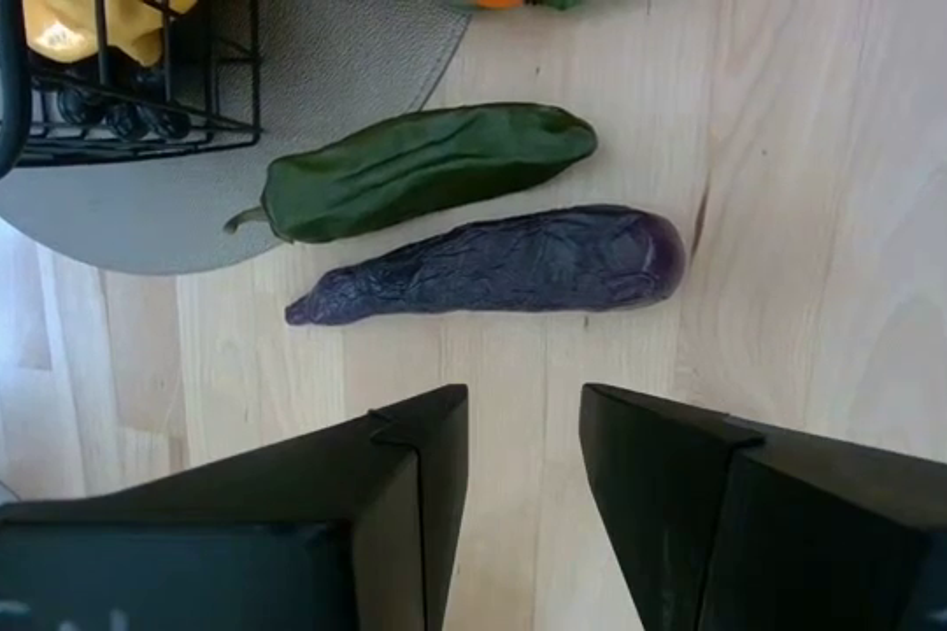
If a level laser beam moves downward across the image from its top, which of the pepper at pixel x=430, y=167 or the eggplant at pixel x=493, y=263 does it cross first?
The pepper.
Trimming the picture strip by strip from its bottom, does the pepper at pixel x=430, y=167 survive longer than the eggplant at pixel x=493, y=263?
Yes.
